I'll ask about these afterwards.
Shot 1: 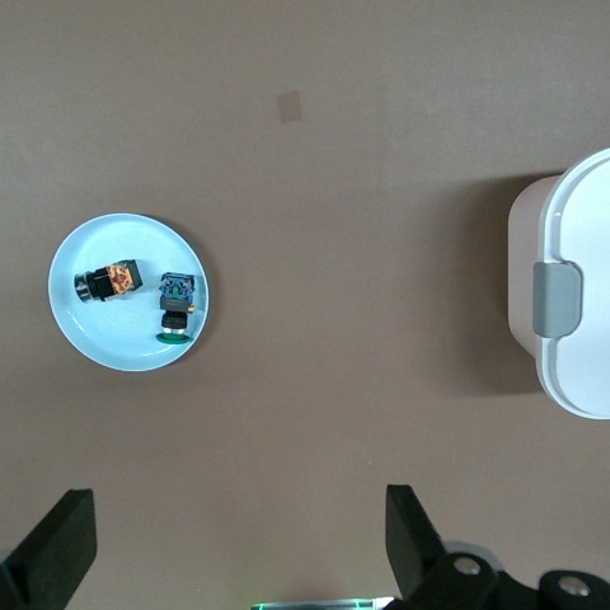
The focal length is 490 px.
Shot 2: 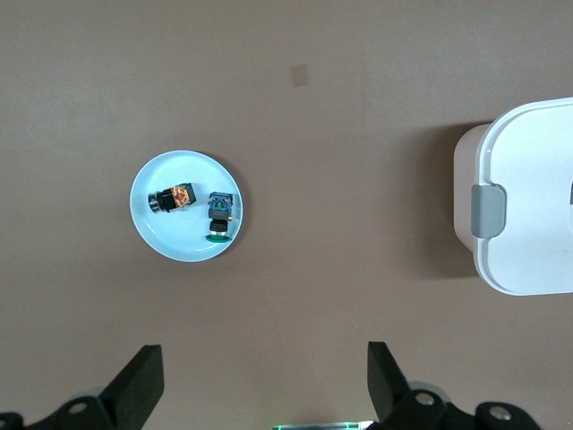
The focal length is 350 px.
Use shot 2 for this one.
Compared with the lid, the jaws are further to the left in the image.
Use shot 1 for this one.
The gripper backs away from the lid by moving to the left.
